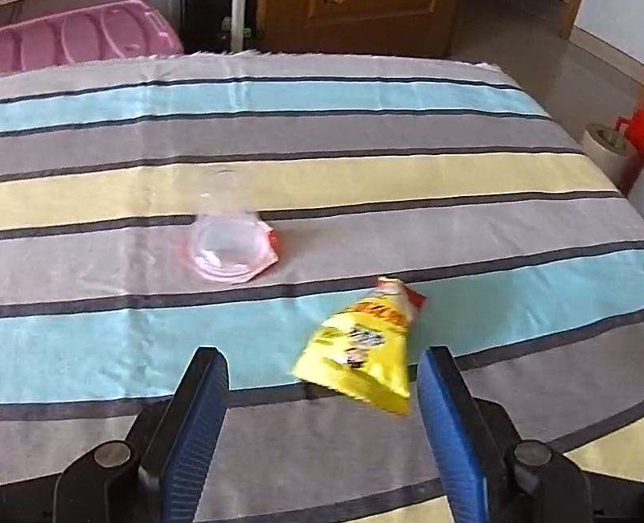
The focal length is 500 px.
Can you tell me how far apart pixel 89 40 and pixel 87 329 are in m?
0.836

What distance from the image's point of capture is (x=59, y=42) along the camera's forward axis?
2.627ft

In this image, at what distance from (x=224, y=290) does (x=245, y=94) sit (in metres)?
0.185

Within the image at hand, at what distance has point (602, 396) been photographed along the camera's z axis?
202 millimetres

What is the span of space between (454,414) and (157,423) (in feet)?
0.190

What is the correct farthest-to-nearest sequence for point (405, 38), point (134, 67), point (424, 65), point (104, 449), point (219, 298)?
1. point (405, 38)
2. point (424, 65)
3. point (134, 67)
4. point (219, 298)
5. point (104, 449)

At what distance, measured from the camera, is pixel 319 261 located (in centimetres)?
24.3

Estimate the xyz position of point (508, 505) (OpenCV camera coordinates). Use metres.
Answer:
(0.030, 0.040, 0.070)

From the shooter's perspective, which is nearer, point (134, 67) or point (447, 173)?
point (447, 173)

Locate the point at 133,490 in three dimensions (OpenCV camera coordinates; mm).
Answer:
(-32, 39, 73)

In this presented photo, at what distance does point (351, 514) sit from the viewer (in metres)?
0.160

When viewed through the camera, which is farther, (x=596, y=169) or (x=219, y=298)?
(x=596, y=169)

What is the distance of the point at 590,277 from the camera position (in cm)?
25.6

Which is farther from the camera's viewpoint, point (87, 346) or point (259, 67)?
point (259, 67)

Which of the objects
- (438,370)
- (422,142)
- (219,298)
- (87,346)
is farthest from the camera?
(422,142)

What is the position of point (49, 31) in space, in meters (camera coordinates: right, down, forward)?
(-0.572, -0.470, 0.836)

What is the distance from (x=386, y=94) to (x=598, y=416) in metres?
0.280

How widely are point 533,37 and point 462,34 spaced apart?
490 millimetres

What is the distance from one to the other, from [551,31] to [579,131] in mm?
1196

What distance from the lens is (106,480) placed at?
7.0 cm

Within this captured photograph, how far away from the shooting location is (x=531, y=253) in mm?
264

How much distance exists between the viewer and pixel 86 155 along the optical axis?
27.8 centimetres

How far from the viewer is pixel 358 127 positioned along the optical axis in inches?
13.04
